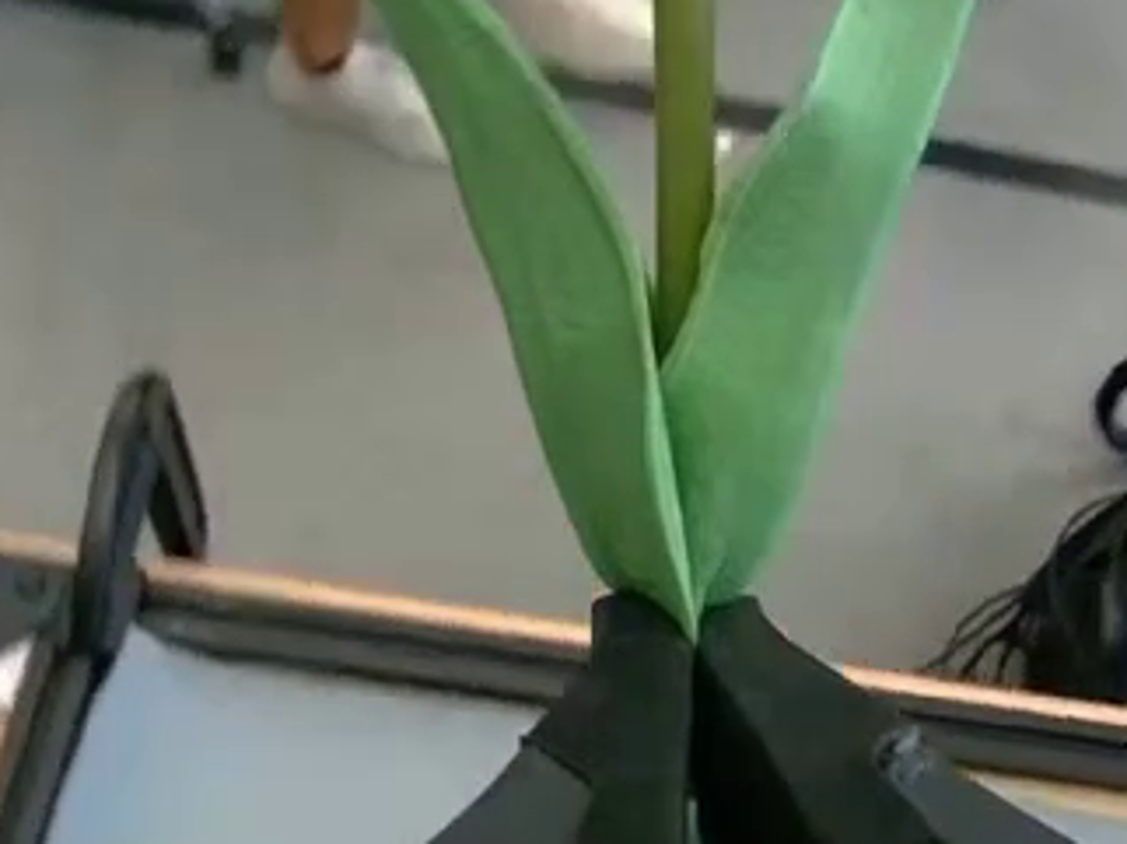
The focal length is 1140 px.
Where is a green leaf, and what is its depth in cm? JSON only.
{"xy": [537, 197], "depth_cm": 9.6}
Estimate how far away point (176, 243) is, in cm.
145.0
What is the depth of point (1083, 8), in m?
1.906
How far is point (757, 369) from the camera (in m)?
0.101
